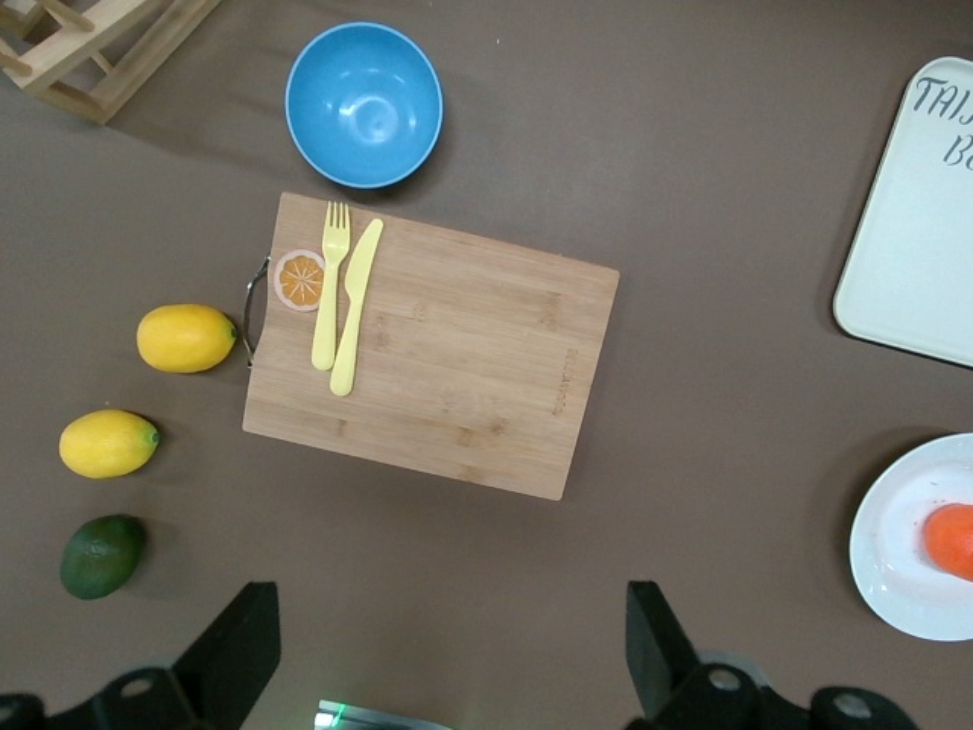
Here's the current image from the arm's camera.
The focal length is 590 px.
width (the dark green fruit at pixel x=102, y=555) = 6.5 cm
the plate at pixel x=897, y=555 range from camera = 61.4 cm
the dark green fruit at pixel x=102, y=555 camera distance = 56.2 cm
